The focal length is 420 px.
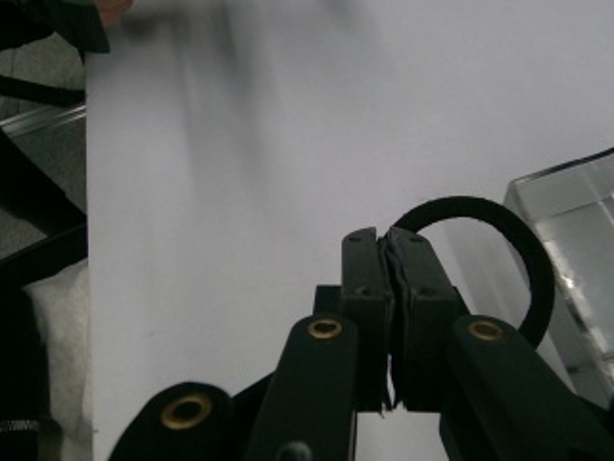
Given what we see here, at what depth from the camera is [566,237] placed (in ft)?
0.547

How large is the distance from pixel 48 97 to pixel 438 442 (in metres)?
1.676

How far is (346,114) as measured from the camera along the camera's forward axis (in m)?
0.225

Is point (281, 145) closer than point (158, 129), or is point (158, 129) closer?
point (281, 145)

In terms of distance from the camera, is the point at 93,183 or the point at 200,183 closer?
the point at 200,183

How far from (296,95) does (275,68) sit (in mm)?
27

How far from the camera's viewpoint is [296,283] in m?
0.195

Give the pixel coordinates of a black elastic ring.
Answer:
(509, 252)

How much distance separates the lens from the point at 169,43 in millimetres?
288

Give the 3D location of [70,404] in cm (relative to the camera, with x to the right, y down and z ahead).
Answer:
(-17.3, 12.7, 31.6)

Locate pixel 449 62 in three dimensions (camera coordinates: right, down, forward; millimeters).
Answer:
(78, -91, 220)

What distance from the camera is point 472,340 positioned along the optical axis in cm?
6.3

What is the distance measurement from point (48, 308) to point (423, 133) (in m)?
0.334

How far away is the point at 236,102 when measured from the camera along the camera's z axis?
0.819 ft

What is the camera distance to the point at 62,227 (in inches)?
21.66

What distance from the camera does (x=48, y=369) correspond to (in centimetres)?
33.1

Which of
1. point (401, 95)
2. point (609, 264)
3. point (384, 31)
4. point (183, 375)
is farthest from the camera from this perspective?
point (384, 31)

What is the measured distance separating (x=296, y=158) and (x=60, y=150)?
4.719 ft
